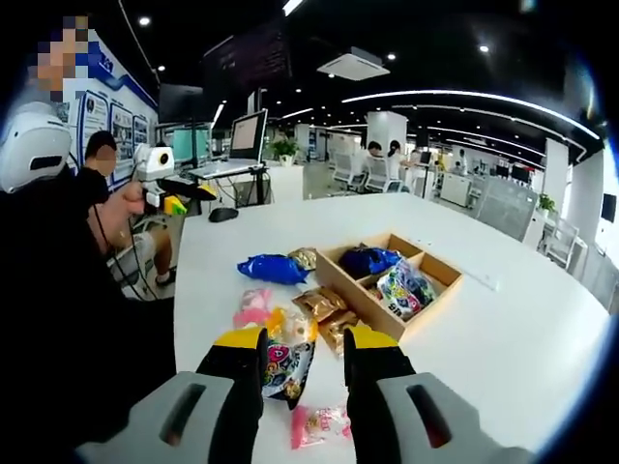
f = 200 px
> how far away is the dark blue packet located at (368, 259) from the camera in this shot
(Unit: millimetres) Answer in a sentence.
The dark blue packet located at (368, 259) is at a depth of 302 mm.
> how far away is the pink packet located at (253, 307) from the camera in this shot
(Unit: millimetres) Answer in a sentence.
The pink packet located at (253, 307) is at a depth of 259 mm.
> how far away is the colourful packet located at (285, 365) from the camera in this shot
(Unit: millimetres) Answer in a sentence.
The colourful packet located at (285, 365) is at a depth of 180 mm.
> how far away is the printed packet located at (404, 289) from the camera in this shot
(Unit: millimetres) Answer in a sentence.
The printed packet located at (404, 289) is at a depth of 260 mm.
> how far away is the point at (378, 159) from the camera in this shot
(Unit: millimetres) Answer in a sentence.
The point at (378, 159) is at a depth of 2869 mm.
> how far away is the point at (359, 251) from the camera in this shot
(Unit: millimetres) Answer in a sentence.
The point at (359, 251) is at a depth of 337 mm.
